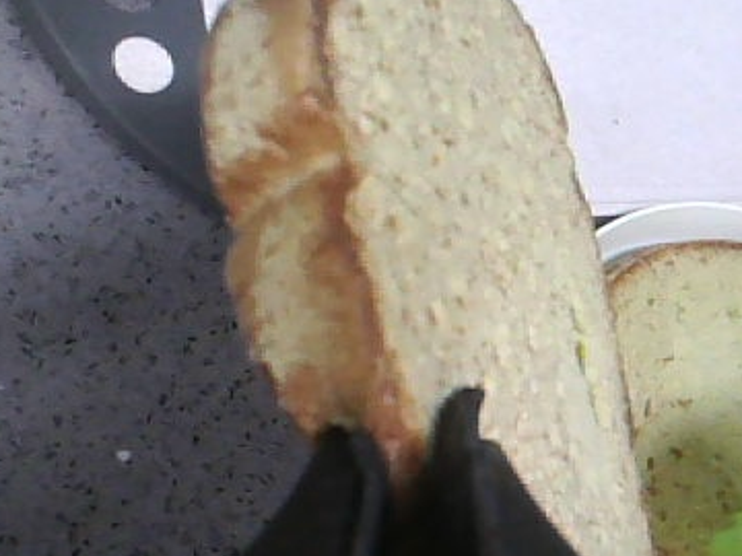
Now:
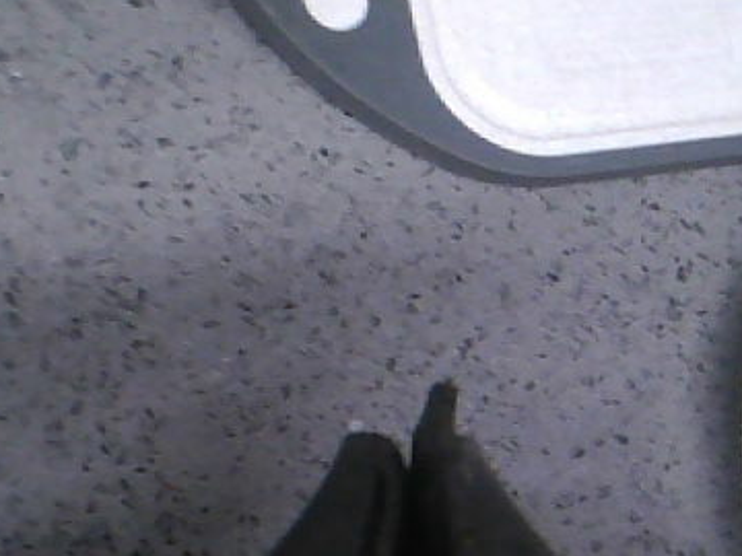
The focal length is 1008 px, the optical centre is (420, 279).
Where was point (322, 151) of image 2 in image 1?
[117, 199]
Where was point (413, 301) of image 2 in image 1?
[189, 343]
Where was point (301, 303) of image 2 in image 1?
[82, 339]
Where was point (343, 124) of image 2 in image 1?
[139, 177]
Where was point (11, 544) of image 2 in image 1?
out of view
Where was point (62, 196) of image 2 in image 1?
out of view
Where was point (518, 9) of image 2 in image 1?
hidden
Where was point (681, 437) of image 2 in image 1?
hidden
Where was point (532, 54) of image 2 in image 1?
hidden
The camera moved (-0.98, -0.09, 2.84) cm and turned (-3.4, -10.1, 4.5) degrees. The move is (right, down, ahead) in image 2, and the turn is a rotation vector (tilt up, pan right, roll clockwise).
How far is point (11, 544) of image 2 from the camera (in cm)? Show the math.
Same point in image 1: out of view, so can't triangulate
Depth by eye ≈ 19.8 cm
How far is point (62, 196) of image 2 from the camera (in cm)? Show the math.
Same point in image 1: out of view, so can't triangulate
Depth by eye ≈ 21.9 cm
